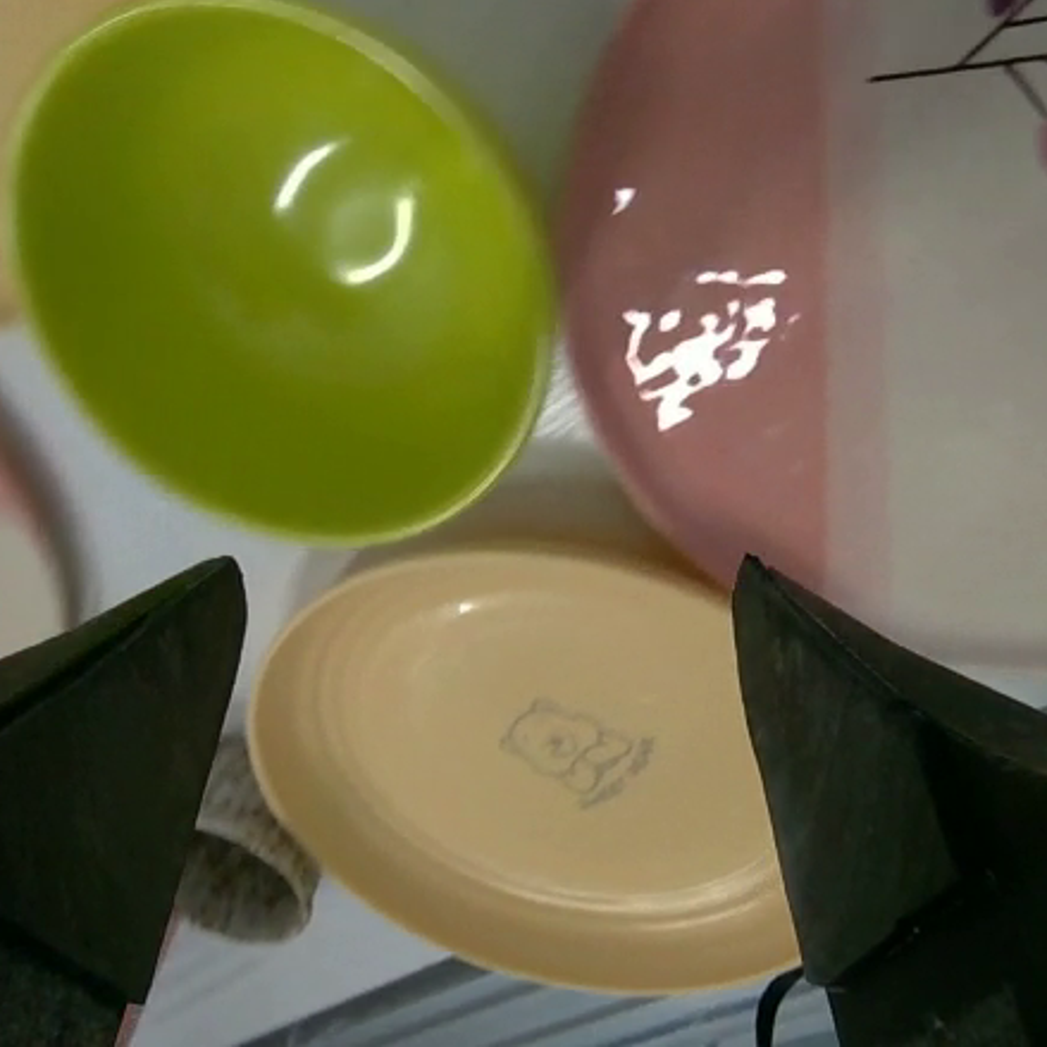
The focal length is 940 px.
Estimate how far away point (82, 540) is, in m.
0.31
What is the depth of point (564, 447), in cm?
24.8
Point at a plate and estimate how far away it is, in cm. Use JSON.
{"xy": [502, 735], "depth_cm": 30.8}
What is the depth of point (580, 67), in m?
0.20
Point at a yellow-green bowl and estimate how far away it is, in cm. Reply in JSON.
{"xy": [285, 265], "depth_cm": 21.9}
